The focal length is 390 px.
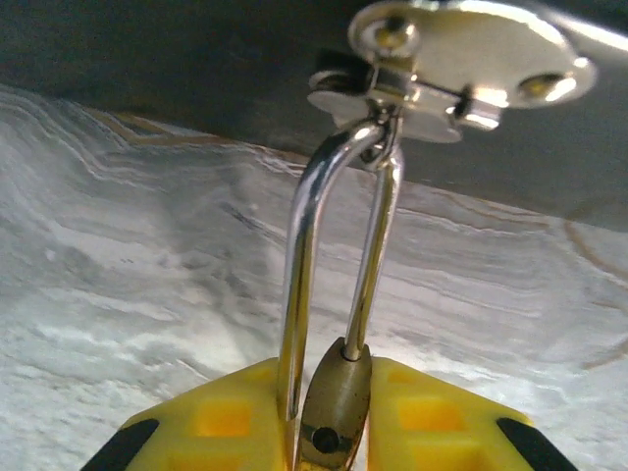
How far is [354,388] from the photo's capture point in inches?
2.95

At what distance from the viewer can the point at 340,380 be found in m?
0.075

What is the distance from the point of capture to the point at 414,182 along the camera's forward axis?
0.373ft

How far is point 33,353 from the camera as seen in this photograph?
3.85 inches

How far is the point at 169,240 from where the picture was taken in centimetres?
10.3

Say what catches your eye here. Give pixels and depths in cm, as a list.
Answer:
- small brass padlock [336, 391]: 7.4 cm
- metal hasp [471, 69]: 3.9 cm

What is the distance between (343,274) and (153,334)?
0.181ft

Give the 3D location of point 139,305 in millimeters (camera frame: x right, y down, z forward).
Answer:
(-48, 19, 103)

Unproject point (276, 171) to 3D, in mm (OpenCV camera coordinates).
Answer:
(-12, -18, 108)

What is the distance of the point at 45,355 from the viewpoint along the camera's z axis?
98 millimetres

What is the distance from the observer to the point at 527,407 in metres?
0.127

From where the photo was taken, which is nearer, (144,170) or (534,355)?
(144,170)

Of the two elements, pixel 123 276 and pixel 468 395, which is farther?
pixel 123 276

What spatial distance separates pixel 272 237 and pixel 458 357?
70 millimetres

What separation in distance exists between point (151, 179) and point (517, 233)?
0.367 feet

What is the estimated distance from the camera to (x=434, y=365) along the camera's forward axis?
0.120 m

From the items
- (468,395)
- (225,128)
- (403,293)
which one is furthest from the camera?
(403,293)

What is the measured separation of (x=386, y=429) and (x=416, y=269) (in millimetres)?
64
